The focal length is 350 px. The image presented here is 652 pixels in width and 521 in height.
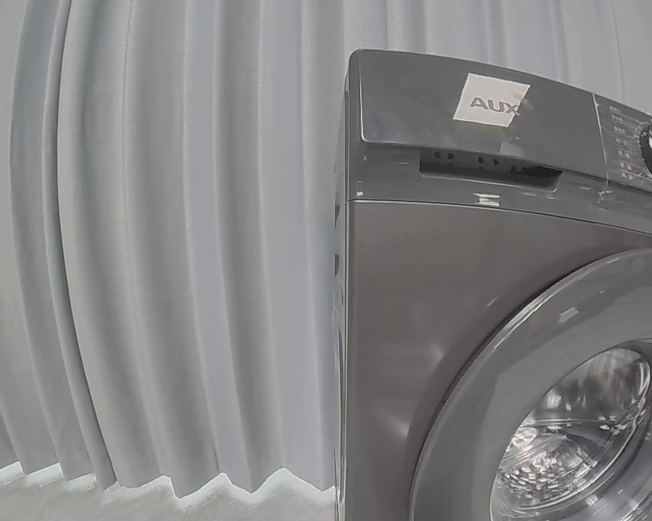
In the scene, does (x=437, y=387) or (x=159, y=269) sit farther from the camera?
(x=159, y=269)

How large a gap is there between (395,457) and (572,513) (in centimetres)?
34.2

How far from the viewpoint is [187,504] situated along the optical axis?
2.473 ft

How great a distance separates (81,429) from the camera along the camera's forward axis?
2.410 ft

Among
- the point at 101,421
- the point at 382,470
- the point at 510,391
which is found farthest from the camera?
the point at 101,421

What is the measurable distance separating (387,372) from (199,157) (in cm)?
68.5

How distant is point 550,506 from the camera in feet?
1.191

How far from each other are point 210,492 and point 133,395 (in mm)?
355

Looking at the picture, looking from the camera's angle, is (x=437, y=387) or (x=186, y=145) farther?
(x=186, y=145)

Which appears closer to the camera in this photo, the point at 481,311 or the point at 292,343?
the point at 481,311

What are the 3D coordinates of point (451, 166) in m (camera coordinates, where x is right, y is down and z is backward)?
(0.095, -0.076, -0.266)

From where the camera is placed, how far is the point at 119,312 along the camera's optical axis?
79.8 centimetres

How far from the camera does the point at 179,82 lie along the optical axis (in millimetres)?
778

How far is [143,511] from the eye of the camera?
0.711 meters

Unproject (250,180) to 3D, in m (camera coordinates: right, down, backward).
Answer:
(-0.170, -0.186, -0.802)

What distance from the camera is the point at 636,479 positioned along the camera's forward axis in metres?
0.312

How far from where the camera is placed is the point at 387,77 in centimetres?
26.2

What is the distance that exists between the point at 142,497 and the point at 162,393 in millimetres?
352

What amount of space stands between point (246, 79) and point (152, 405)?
2.687ft

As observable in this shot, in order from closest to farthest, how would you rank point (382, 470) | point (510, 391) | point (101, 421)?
point (510, 391) < point (382, 470) < point (101, 421)

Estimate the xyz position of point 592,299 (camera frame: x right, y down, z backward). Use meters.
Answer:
(0.220, 0.020, -0.244)

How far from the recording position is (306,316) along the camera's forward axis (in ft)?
2.607

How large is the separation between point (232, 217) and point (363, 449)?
0.624 m
